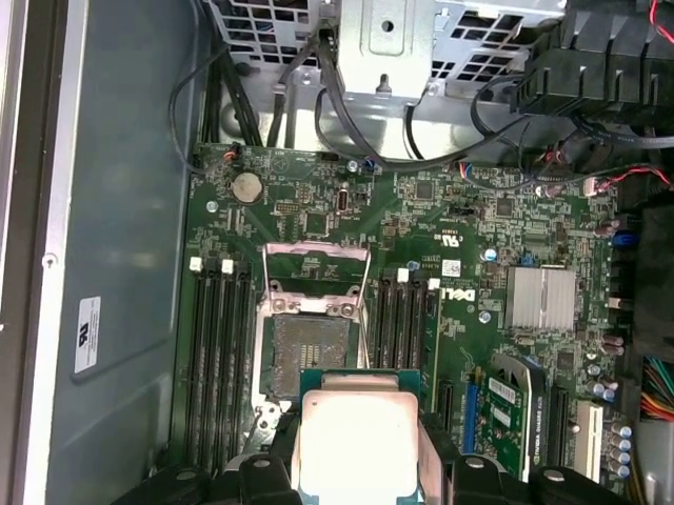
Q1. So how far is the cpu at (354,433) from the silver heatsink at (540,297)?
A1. Approximately 0.195 meters

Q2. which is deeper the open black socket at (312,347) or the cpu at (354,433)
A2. The open black socket

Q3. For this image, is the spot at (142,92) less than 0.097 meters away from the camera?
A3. No

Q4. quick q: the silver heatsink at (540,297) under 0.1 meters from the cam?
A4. No

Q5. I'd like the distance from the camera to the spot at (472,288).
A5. Approximately 0.294 meters

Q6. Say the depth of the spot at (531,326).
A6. Approximately 0.284 meters

